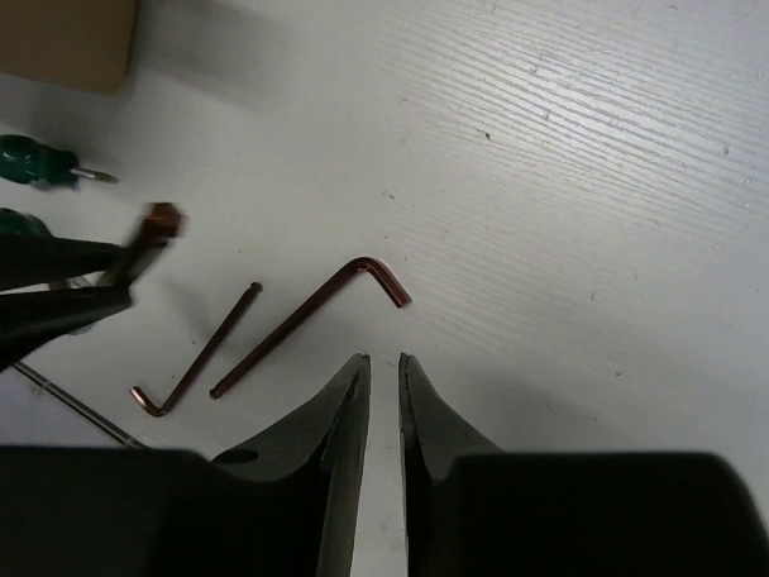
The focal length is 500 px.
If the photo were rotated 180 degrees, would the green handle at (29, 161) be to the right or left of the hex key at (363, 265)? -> right
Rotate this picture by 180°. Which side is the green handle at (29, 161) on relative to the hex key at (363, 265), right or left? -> right
